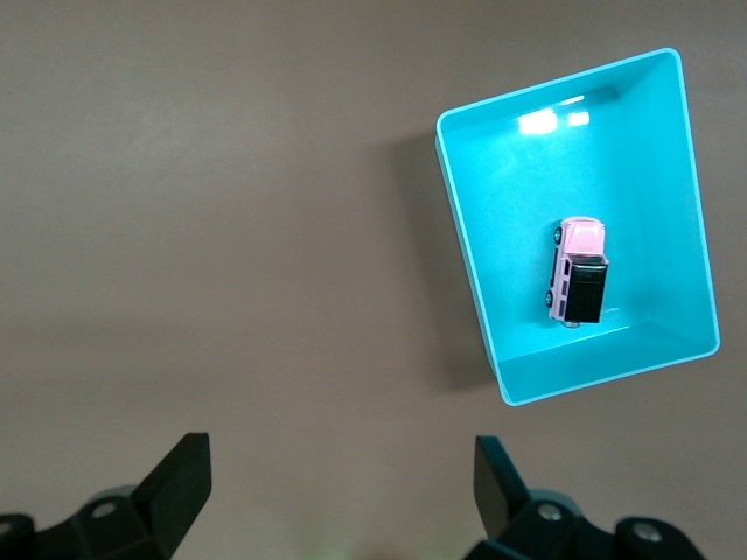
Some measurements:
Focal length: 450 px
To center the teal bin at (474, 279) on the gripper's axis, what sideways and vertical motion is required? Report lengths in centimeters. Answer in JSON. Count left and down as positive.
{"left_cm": -11.9, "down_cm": -2.5}
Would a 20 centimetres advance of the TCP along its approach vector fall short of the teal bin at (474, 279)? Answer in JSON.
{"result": true}
